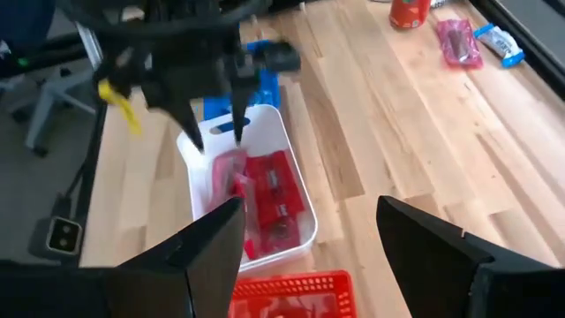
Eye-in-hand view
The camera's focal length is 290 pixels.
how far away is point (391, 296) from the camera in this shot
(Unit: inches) 12.7
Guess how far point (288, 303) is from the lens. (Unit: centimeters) 32.0
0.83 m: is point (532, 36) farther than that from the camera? nope
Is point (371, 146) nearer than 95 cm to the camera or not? yep
